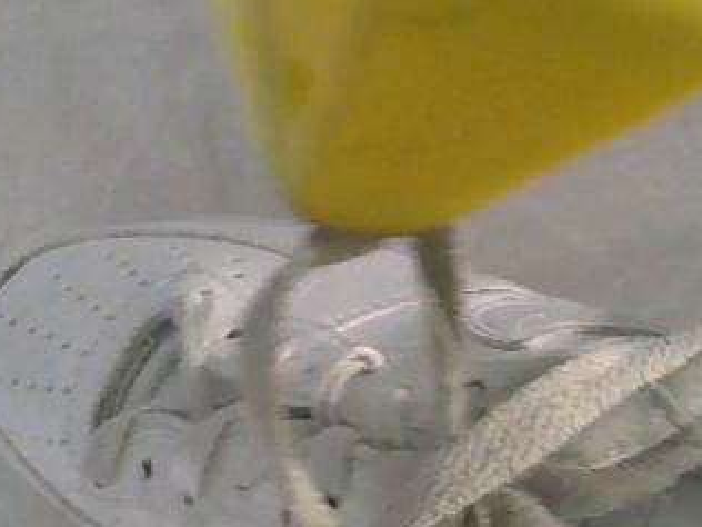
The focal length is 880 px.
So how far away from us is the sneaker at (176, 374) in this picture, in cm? Around 17.6 centimetres
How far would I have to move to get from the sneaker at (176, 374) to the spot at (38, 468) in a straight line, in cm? Around 5.5 centimetres
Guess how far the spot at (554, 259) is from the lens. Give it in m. Around 0.231 metres
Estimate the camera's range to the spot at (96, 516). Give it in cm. Around 19.0 centimetres
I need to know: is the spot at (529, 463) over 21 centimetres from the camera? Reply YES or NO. NO
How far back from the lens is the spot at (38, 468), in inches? Around 8.1 inches
